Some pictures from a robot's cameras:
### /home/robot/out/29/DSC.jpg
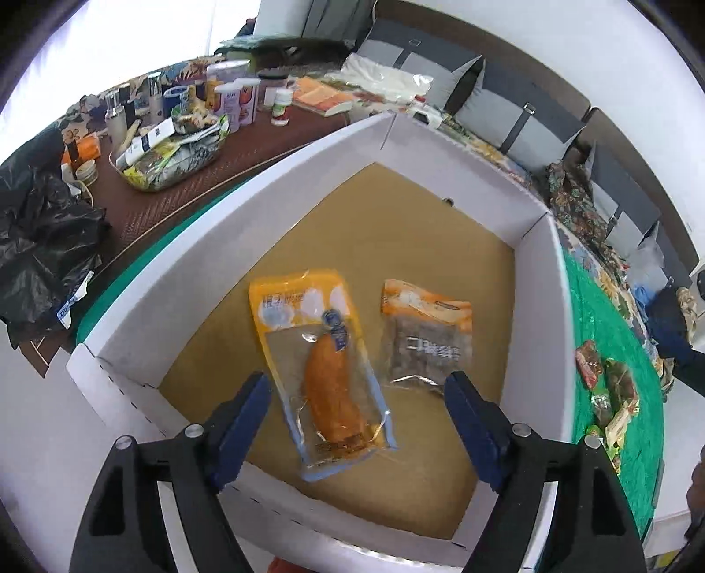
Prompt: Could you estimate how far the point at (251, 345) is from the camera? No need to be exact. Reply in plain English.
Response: Close to 22 centimetres.

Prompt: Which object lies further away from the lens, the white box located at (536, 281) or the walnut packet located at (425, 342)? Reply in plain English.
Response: Probably the white box.

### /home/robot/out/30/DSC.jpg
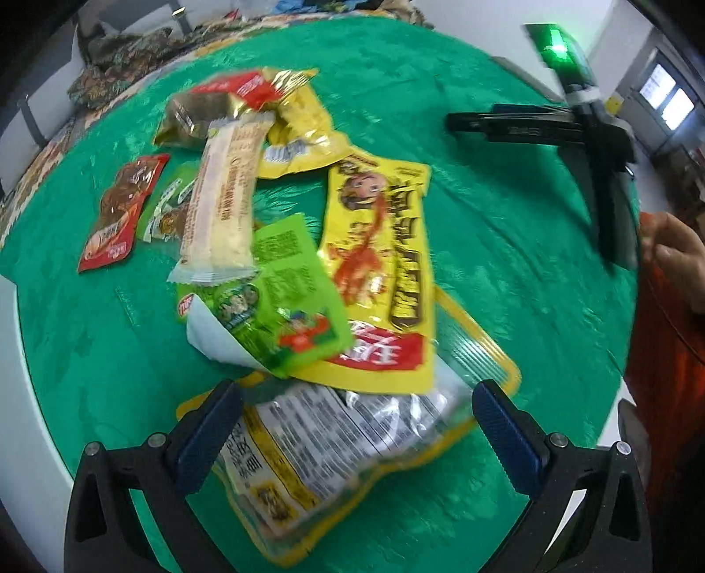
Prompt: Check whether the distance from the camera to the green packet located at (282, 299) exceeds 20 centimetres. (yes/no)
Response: no

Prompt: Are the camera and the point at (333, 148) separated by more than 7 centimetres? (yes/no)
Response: yes

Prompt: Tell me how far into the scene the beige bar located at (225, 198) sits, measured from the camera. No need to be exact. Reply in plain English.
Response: That's 11 centimetres.

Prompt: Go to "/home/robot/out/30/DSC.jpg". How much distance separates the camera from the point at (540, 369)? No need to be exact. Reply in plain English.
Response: I'd say 14 centimetres.

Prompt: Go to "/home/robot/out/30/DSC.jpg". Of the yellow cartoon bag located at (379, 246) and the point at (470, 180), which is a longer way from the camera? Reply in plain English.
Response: The point at (470, 180) is further away.

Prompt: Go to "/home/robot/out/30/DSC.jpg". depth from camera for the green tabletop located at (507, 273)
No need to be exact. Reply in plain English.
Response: I'd estimate 16 centimetres.

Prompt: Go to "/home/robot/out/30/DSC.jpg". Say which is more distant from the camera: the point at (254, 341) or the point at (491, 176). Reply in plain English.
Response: It's the point at (491, 176).

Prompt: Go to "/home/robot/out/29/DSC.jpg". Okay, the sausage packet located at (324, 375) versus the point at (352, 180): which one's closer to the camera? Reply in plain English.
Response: Closer: the sausage packet located at (324, 375)

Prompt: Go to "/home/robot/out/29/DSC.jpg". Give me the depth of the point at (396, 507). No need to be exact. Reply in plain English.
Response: Its depth is about 17 centimetres.

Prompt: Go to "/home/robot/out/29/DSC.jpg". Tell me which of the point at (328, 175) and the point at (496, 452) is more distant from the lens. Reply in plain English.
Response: The point at (328, 175), it's more distant.

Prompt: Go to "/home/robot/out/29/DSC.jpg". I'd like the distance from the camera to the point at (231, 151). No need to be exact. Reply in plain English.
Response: Maybe 45 centimetres.

